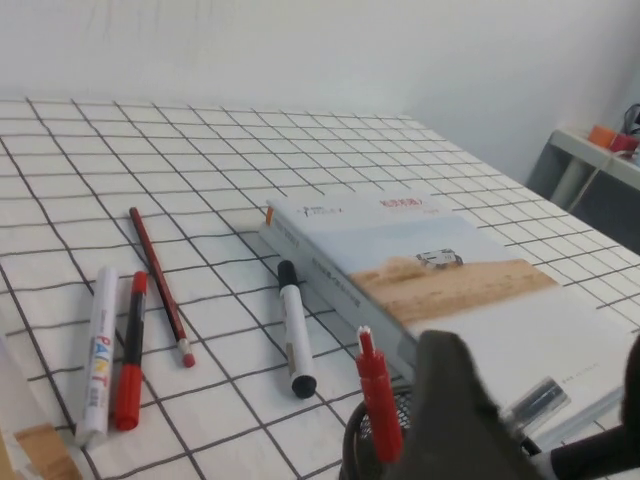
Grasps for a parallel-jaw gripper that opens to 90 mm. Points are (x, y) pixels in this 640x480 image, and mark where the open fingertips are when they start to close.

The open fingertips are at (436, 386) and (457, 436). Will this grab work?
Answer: No

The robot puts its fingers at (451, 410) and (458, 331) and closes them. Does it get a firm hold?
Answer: No

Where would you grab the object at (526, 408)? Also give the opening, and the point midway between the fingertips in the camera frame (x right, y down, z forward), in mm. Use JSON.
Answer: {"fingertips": [[483, 446], [542, 431]], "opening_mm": 37, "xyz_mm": [84, 80, 257]}

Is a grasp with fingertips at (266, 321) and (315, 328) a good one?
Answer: Yes

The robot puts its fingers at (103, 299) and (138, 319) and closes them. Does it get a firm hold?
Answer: No

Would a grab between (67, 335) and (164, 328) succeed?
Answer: Yes

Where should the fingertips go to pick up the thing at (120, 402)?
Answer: [[67, 342], [160, 349]]

